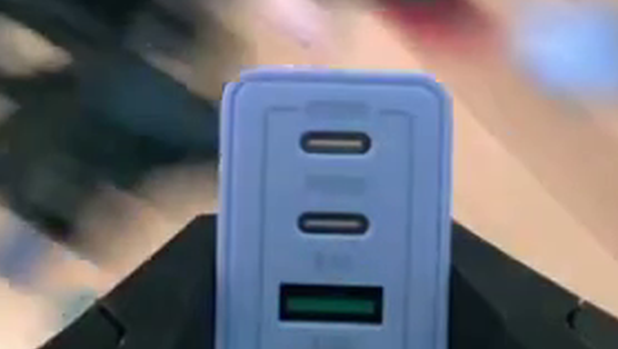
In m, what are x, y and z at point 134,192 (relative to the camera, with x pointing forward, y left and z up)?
(0.225, 0.055, -0.005)

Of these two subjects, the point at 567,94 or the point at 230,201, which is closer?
the point at 230,201

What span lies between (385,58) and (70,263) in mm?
303

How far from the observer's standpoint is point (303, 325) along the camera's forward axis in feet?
0.282

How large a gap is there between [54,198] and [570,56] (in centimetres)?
33.2

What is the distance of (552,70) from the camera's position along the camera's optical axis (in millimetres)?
458

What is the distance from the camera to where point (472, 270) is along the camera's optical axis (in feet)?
0.284

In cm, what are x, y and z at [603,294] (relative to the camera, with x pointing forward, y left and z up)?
(38.3, -14.8, -6.0)

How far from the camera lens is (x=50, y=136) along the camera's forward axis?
20.6 cm

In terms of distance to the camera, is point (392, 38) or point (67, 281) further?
point (67, 281)

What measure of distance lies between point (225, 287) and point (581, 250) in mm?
350

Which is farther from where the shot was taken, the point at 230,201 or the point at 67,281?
the point at 67,281

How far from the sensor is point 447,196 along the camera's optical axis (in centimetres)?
8.6

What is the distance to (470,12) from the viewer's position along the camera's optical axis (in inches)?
20.34

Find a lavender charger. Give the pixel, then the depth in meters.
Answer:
(336, 261), 0.086 meters

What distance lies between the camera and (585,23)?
0.451 m

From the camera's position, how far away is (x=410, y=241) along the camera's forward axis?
86 mm
